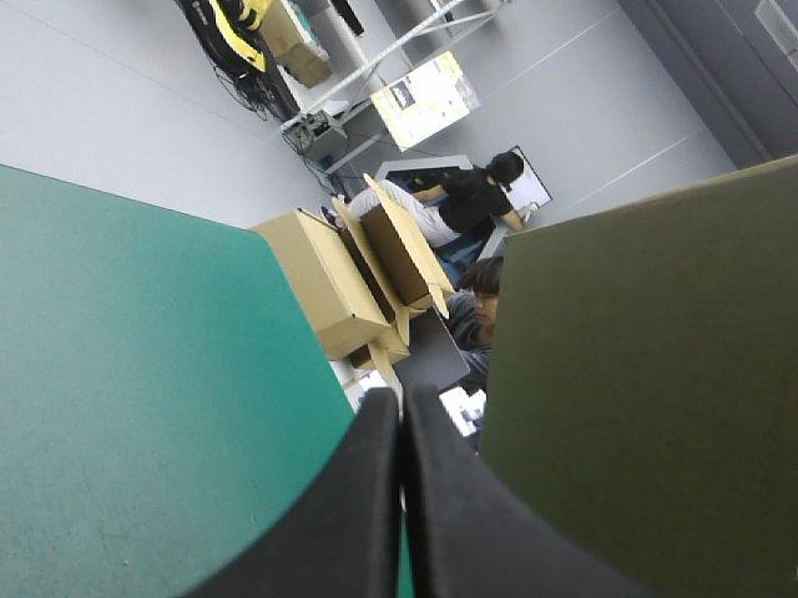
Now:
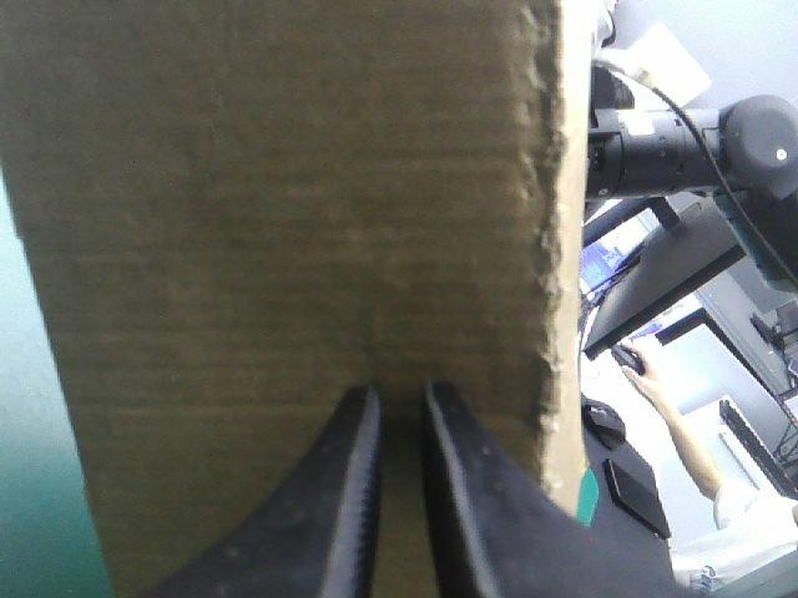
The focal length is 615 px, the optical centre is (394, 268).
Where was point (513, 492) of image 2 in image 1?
on the gripper
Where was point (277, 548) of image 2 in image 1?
on the gripper
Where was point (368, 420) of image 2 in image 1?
on the gripper
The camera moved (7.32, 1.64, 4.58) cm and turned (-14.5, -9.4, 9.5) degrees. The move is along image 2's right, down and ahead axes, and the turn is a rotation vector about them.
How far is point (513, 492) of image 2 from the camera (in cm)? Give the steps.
Match in image 1: it moves with the camera, so can't triangulate
Depth by eye ~ 7.9 cm
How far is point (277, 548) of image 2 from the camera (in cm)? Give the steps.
Match in image 1: it moves with the camera, so can't triangulate
Depth by eye ~ 6.8 cm
